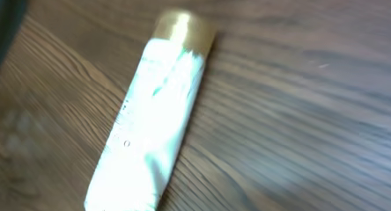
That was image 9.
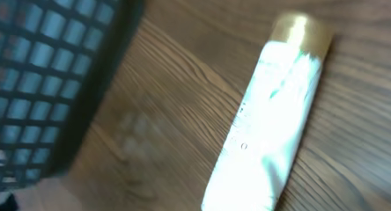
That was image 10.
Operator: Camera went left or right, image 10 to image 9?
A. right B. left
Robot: A
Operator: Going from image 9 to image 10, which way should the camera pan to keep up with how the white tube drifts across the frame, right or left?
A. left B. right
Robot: B
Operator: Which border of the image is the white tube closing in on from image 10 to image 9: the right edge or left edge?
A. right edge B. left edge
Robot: B
